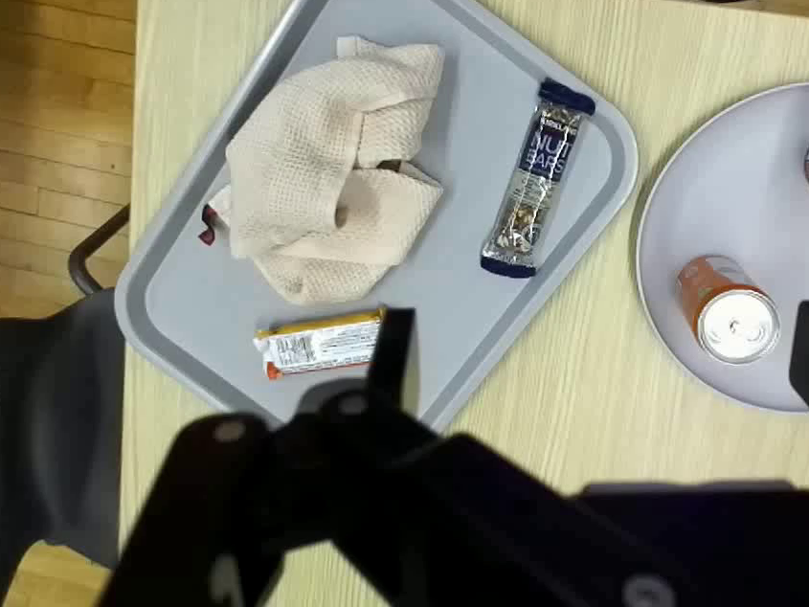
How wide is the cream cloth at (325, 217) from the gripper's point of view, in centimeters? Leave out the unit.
14.8
